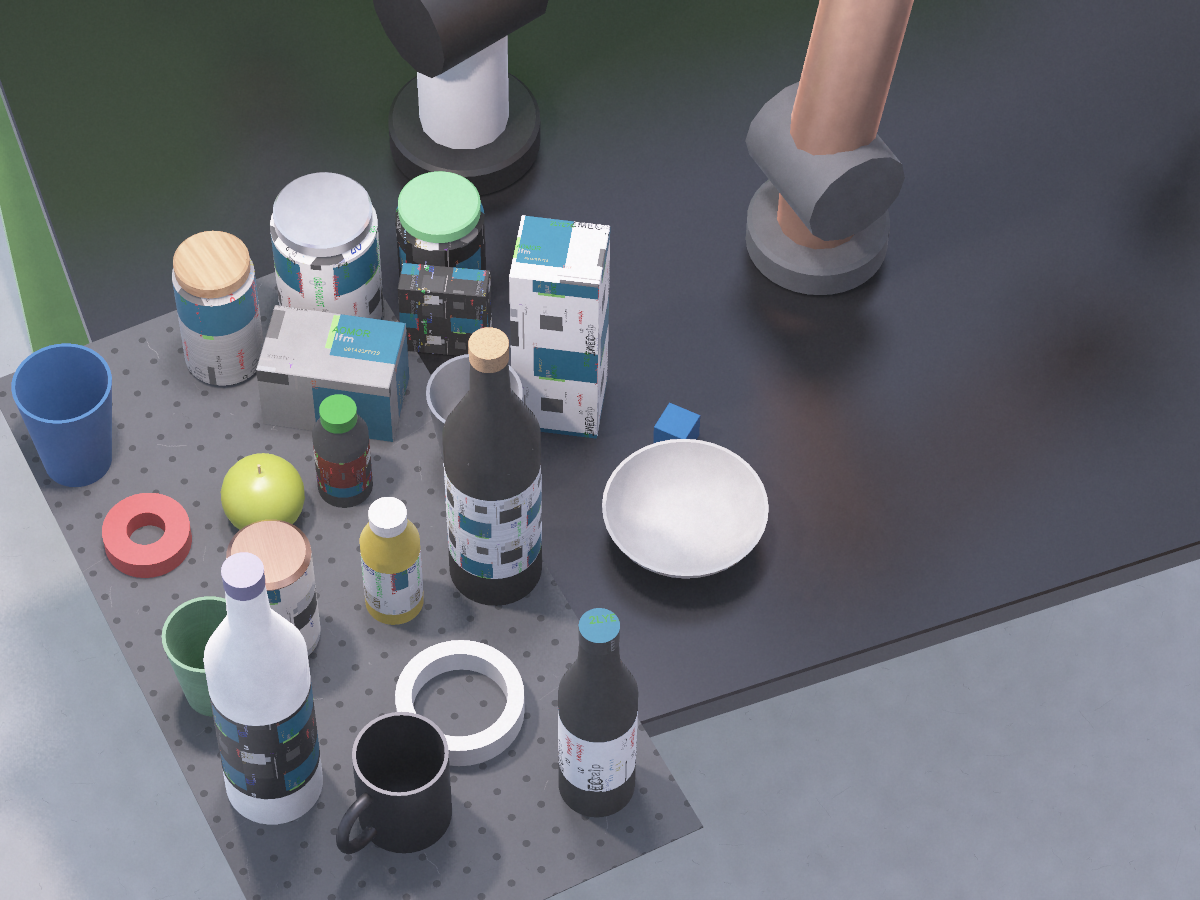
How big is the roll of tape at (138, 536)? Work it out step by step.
Actual size: about 7.0 cm
Endpoints: (104, 544), (189, 526)
Size in the image = sqrt((189 - 104)^2 + (544 - 526)^2) = 87 px
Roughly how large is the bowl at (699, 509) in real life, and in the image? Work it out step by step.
Actual size: about 13.6 cm
Endpoints: (602, 509), (768, 509)
Size in the image = 768 - 602 = 166 px
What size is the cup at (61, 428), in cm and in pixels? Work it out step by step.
Actual size: about 12.0 cm
Endpoints: (61, 344), (61, 484)
Size in the image = 484 - 344 = 140 px
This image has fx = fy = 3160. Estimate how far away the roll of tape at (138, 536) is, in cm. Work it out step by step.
Distance = focal length * actual size / size in the image = 3160 * 7.0 / 87 = 254.3 cm
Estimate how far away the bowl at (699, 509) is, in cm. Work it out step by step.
Distance = focal length * actual size / size in the image = 3160 * 13.6 / 166 = 258.9 cm
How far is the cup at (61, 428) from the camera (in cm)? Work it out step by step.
Distance = focal length * actual size / size in the image = 3160 * 12.0 / 140 = 270.9 cm
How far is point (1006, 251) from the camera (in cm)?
278.8
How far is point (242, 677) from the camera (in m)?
2.286
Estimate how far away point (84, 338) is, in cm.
347.7
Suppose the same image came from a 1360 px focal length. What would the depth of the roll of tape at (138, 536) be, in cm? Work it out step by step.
Distance = focal length * actual size / size in the image = 1360 * 7.0 / 87 = 109.4 cm
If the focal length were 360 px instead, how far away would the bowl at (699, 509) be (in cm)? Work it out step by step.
Distance = focal length * actual size / size in the image = 360 * 13.6 / 166 = 29.5 cm
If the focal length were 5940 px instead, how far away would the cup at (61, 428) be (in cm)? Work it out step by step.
Distance = focal length * actual size / size in the image = 5940 * 12.0 / 140 = 509.1 cm
